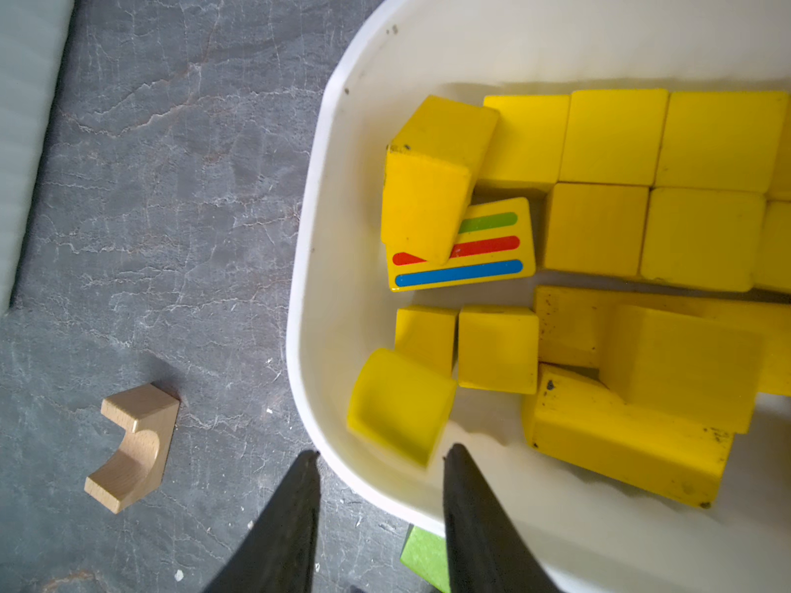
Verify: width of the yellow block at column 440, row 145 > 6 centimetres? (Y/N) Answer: N
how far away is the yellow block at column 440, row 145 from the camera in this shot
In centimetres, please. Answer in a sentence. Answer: The z-distance from the camera to the yellow block at column 440, row 145 is 11.1 centimetres.
